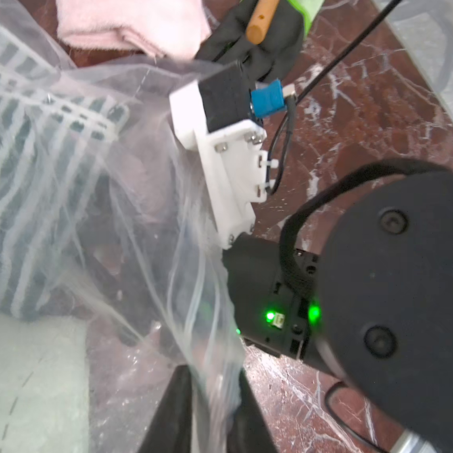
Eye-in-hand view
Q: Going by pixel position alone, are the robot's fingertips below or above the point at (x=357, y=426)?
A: Above.
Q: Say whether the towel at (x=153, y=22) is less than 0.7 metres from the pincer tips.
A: Yes.
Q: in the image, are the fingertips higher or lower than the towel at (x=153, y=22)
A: Lower.
